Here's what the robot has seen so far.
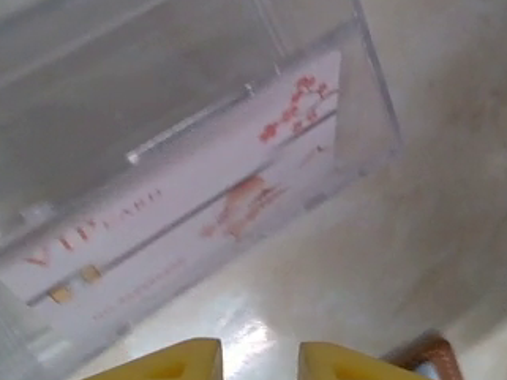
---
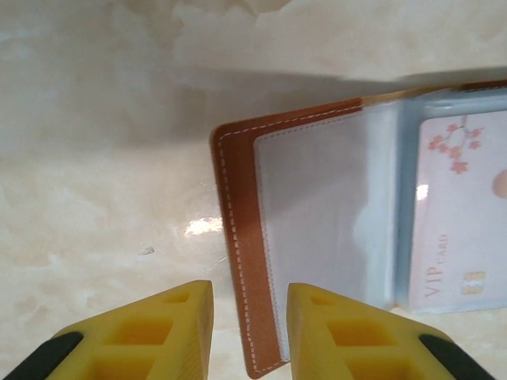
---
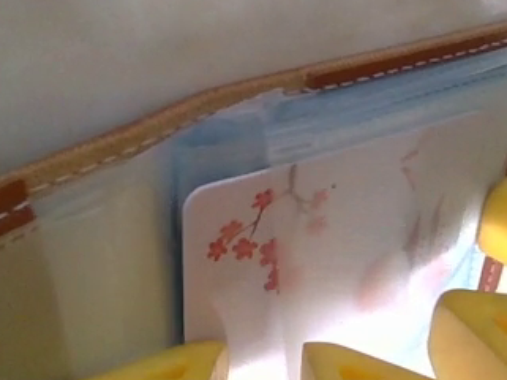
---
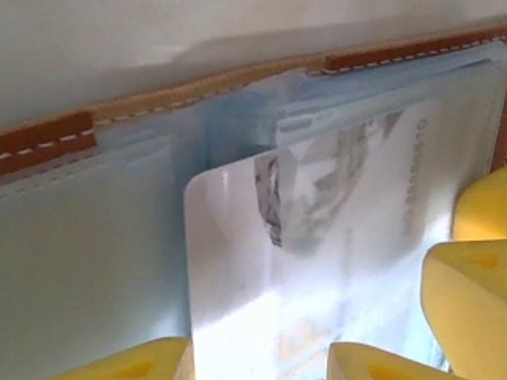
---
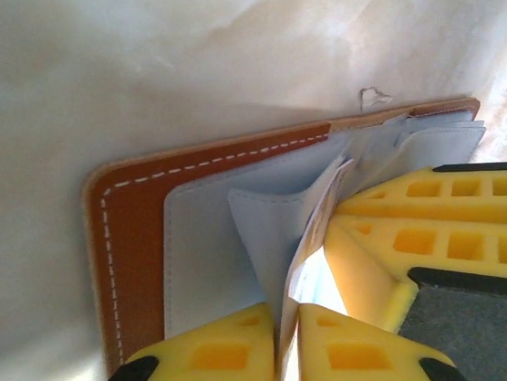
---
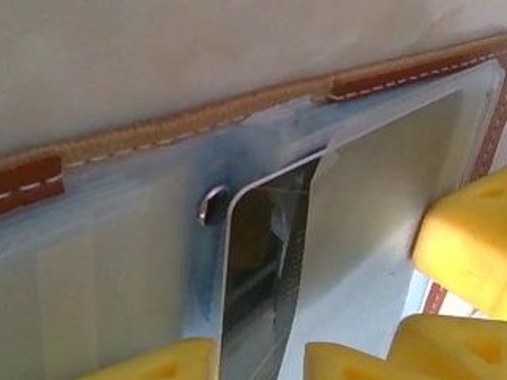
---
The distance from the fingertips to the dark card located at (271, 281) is 1.4 cm.
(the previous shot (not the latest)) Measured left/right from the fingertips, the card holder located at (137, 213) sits 2.7 cm to the left.
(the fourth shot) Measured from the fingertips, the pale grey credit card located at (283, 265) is 1.8 cm away.
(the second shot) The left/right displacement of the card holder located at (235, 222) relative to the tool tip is 0.6 cm to the left.
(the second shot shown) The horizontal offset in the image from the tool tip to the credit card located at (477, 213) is 9.1 cm to the right.
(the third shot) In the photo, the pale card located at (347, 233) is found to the right of the gripper.
